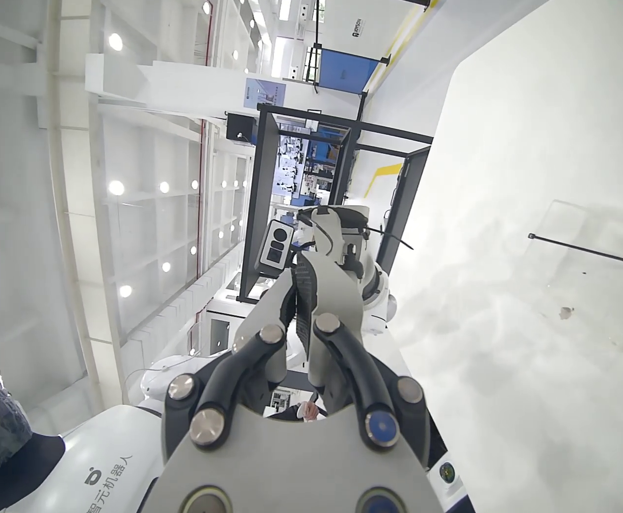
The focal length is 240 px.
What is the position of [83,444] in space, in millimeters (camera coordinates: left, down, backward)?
(330, 274, -308)

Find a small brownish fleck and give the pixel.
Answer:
(566, 313)

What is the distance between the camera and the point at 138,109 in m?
2.858

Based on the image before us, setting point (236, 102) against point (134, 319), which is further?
point (134, 319)

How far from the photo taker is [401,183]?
119.1cm

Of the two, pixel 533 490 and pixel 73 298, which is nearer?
pixel 533 490

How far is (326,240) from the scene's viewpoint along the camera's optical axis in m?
0.207

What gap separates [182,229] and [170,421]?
194.09 inches

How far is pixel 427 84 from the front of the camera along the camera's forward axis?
2.108 meters

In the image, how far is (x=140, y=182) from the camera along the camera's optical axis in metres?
3.177

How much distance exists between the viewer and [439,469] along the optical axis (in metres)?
0.574

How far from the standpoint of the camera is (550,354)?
0.724ft

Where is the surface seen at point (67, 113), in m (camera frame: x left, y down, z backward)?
(2.370, -1.391, -2.029)

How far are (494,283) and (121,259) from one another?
397.4 centimetres

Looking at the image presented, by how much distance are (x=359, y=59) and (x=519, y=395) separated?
173.75 inches

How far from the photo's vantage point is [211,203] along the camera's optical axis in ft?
15.396

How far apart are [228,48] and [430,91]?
3995 mm

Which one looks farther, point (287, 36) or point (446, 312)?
point (287, 36)
